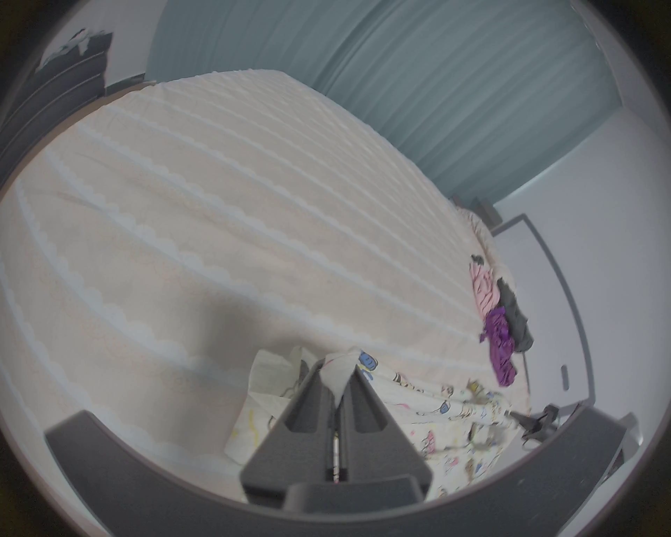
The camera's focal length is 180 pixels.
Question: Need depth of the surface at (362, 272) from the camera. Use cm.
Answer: It's roughly 26.4 cm from the lens.

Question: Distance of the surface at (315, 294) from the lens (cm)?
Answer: I'd estimate 20.3 cm.

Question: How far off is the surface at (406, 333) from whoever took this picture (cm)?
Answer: 25.8 cm.

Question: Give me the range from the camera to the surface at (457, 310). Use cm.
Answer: Approximately 39.8 cm.

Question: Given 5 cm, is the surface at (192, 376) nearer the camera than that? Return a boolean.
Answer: false

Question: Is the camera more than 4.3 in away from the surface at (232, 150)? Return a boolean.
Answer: true

